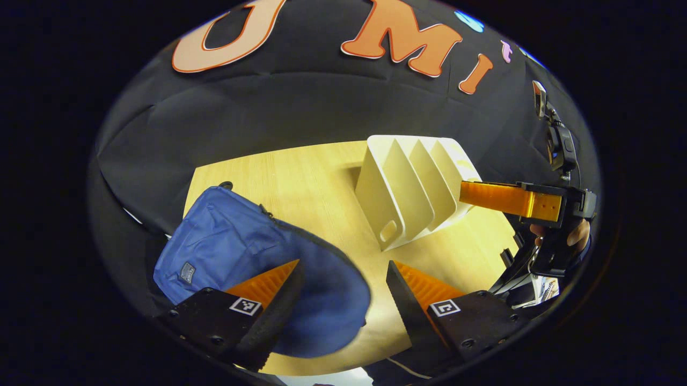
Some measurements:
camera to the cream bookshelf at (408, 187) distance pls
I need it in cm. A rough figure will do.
around 38 centimetres
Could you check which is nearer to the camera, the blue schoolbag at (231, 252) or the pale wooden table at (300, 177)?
the blue schoolbag
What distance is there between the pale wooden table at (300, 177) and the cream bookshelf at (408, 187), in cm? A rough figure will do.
around 31 centimetres
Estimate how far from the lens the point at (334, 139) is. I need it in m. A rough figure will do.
around 0.61 metres
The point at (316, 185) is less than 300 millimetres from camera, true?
no
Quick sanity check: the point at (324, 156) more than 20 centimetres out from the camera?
yes
